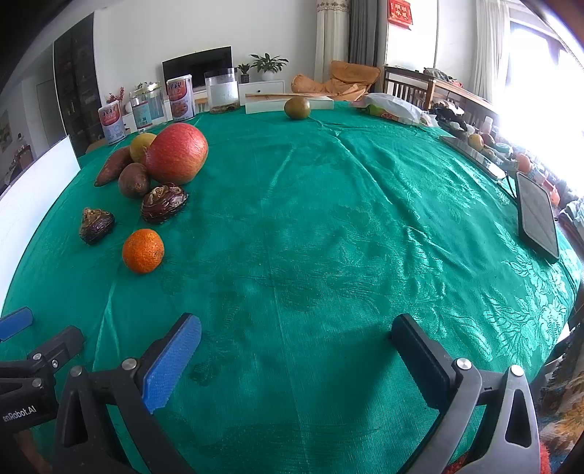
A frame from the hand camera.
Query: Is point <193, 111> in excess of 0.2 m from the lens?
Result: yep
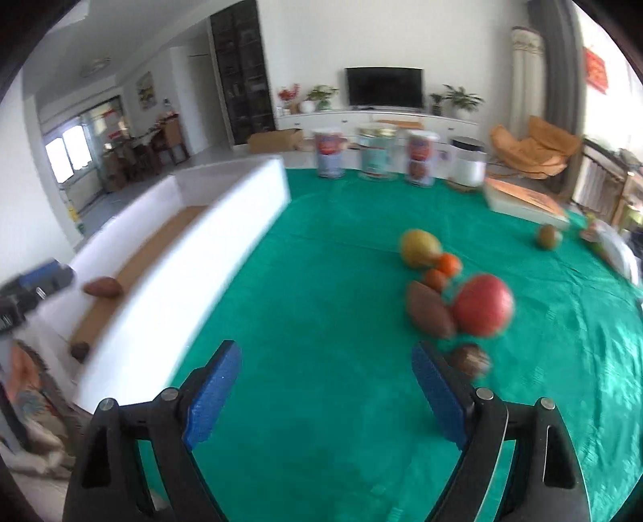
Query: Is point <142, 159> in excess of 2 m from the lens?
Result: yep
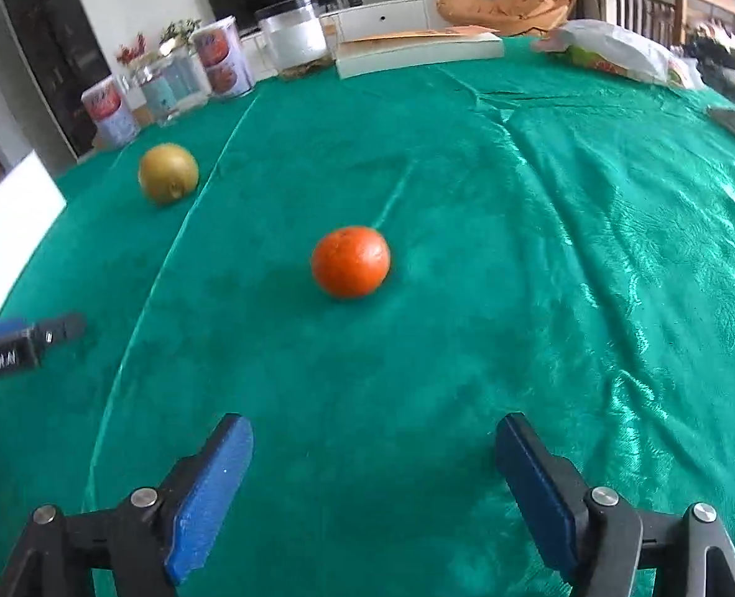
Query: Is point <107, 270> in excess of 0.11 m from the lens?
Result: yep
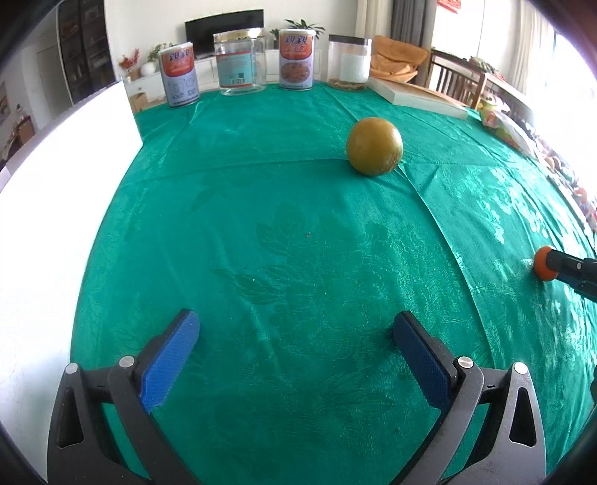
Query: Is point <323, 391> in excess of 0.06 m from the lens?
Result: yep
